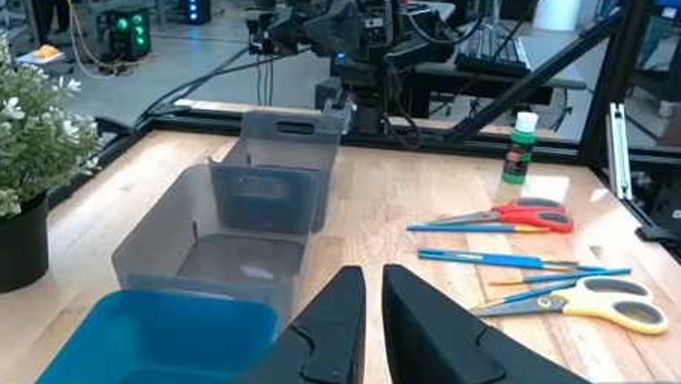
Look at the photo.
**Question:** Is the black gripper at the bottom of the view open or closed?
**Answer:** Slightly open

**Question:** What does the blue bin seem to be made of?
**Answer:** Plastic

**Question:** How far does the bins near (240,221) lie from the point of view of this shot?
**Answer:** 53.8 centimetres

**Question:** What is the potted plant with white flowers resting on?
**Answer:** The potted plant is on the wooden table.

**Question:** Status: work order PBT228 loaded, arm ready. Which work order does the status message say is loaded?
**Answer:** The loaded work order is PBT228.

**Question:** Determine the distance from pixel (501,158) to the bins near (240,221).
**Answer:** 45.8 centimetres

